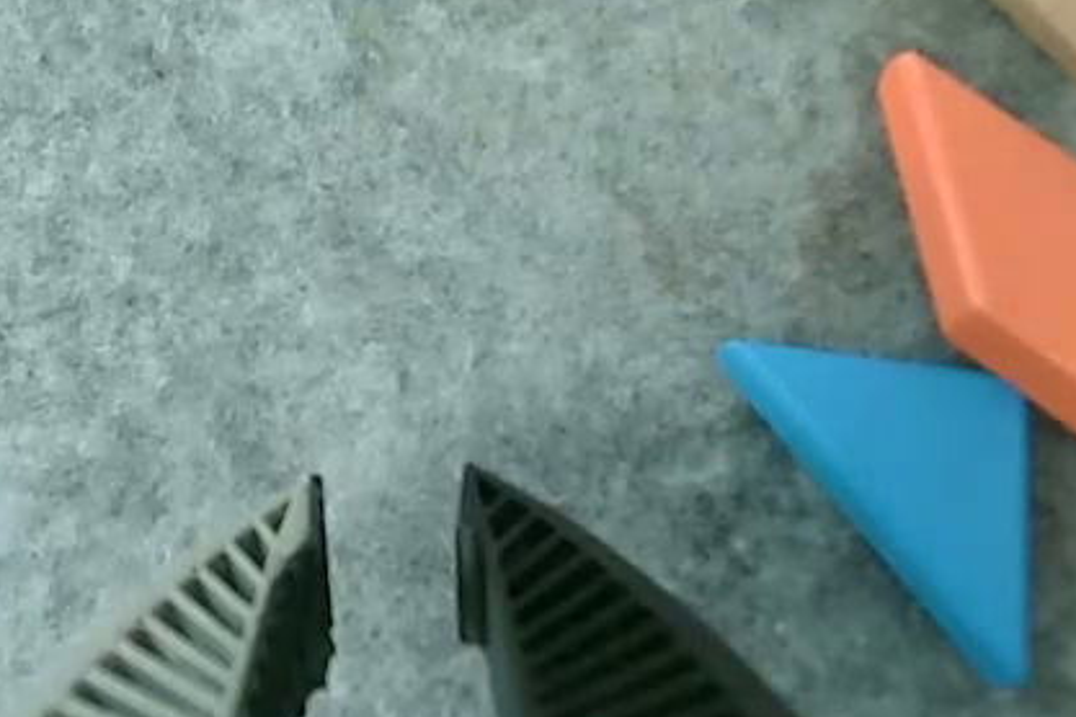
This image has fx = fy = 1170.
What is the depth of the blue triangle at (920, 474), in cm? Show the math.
Real span ≈ 2.1 cm
Edges: (862, 525), (1017, 393)
Apparent span = √((1017 − 862)² + (525 − 393)²) = 204 px
Depth = focal length × real span / apparent span = 1170 × 2.1 / 204 = 12.0 cm
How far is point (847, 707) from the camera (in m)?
0.124
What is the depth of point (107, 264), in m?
0.141
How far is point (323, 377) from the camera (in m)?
0.135
